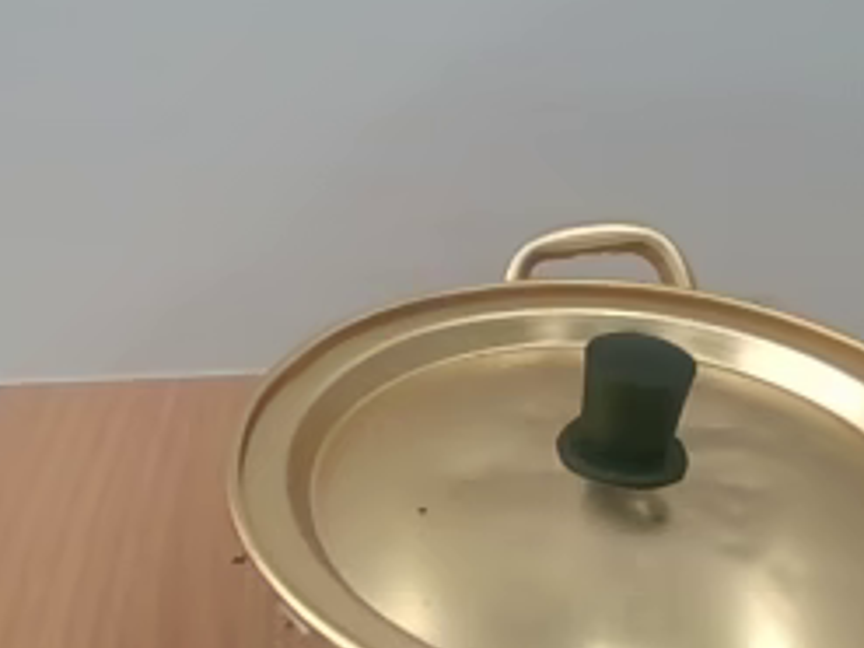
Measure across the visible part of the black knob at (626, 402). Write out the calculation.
Real span ~ 3.1 cm
Opposite edges: (620, 483), (632, 333)
Span in pixels = sqrt((632 - 620)**2 + (483 - 333)**2) = 150 px
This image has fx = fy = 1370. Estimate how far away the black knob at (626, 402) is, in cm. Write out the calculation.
Depth = focal length * real span / span in pixels = 1370 * 3.1 / 150 = 28.3 cm
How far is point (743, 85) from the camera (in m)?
0.452
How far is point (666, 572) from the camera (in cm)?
26.0
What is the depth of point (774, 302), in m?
0.492
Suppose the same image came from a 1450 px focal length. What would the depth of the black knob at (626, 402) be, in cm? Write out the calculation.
Depth = focal length * real span / span in pixels = 1450 * 3.1 / 150 = 30.0 cm
